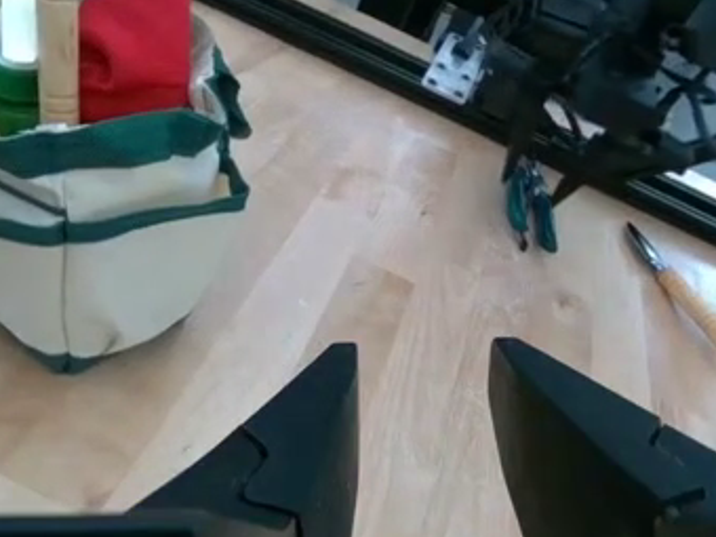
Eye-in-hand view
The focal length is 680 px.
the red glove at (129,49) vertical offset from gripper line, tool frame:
up: 3.4 cm
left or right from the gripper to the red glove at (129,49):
left
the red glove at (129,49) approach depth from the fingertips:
22.1 cm
